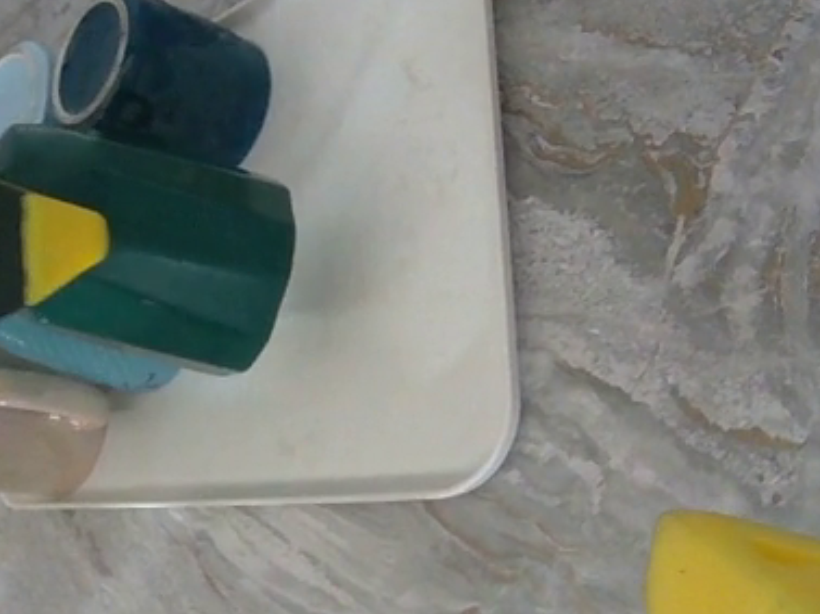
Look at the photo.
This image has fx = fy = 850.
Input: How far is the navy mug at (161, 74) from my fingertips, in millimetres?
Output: approximately 346 mm
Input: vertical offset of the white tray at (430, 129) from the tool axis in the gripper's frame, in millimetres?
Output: down 42 mm
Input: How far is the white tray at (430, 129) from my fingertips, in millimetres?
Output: approximately 290 mm
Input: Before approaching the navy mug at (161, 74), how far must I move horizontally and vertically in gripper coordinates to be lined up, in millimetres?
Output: left 62 mm, down 33 mm
